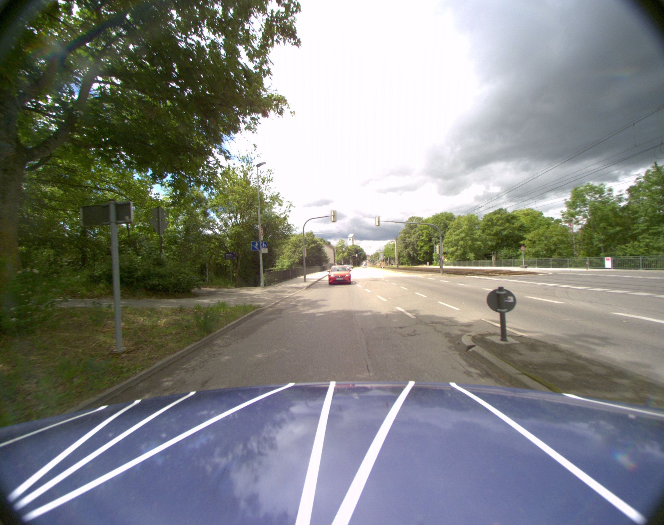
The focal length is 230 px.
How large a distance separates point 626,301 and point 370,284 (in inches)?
562

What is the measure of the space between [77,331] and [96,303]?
5.20m

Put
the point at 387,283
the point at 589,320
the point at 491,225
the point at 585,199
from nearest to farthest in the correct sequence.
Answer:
1. the point at 589,320
2. the point at 387,283
3. the point at 585,199
4. the point at 491,225

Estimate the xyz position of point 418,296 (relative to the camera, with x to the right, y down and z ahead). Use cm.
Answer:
(464, 171, 1274)

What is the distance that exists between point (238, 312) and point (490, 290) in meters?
14.0

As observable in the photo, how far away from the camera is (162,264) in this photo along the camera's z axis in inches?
423

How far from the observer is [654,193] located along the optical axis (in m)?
23.0

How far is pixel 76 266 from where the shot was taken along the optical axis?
15.7 meters

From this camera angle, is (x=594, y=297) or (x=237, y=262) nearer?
(x=594, y=297)

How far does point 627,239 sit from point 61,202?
43.9 meters

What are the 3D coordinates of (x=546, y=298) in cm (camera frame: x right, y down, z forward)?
(947, 148, 1037)

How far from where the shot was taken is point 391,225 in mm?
24118

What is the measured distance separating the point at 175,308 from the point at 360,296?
8.86 metres

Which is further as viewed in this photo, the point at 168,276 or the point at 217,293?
the point at 217,293

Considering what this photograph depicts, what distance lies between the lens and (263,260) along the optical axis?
2045 centimetres

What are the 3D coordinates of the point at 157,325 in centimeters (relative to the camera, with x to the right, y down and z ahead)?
(-405, 138, 536)

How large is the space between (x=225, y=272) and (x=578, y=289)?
23065 millimetres

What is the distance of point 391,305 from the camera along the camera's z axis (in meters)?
10.3

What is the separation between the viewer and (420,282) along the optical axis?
21554 mm

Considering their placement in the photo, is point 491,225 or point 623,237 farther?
point 491,225

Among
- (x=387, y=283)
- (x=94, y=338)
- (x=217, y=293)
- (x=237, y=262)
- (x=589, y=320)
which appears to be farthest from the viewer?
(x=387, y=283)

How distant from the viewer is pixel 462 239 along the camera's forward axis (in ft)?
181

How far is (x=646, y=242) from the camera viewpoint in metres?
22.7
